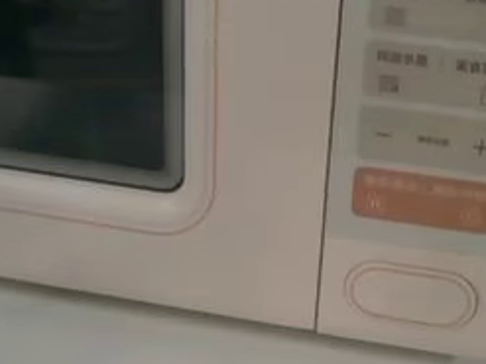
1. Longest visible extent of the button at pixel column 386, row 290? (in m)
My estimate is 0.056 m.
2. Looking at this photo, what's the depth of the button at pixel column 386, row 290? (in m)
That's 0.336 m.
